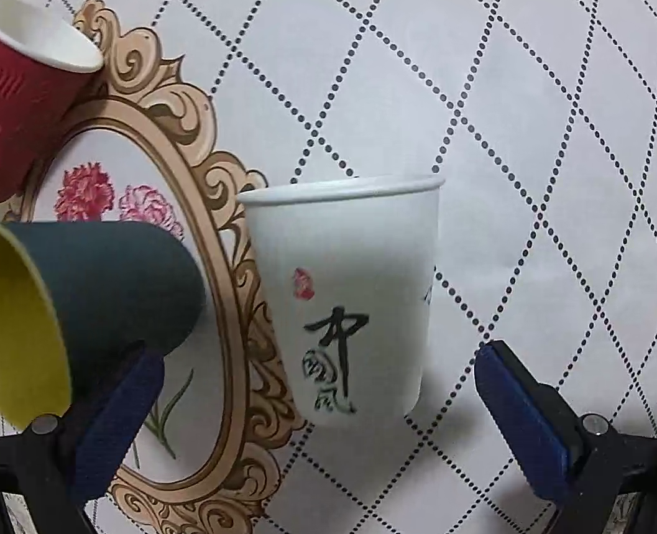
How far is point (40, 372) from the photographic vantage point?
109 millimetres

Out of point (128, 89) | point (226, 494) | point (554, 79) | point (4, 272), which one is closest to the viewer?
point (4, 272)

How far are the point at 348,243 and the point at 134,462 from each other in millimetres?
218

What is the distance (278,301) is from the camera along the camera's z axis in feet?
0.401

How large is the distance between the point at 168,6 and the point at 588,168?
24.3 centimetres

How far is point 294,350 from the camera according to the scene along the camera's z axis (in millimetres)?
127

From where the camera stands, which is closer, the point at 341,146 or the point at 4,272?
the point at 4,272

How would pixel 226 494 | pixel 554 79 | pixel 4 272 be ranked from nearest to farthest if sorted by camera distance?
pixel 4 272 → pixel 554 79 → pixel 226 494

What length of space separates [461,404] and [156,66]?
23.9 cm

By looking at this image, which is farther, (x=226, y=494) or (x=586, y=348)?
(x=226, y=494)

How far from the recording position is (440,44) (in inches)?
6.10

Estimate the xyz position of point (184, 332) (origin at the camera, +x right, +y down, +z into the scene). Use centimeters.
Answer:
(-6.9, 3.3, 17.5)

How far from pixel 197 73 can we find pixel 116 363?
5.73 inches

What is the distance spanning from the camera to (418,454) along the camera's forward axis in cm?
18.6

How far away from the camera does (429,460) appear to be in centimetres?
18.6

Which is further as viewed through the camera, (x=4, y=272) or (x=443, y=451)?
(x=443, y=451)

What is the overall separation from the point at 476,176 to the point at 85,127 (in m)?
0.214

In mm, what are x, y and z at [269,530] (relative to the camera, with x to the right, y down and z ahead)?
(-36, 174, 205)

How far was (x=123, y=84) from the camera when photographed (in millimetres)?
173

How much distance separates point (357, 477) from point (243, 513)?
0.082 meters

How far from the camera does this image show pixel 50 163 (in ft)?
0.605

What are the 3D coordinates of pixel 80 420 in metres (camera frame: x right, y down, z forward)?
(-0.059, 0.039, 0.072)

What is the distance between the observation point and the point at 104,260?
0.111 m
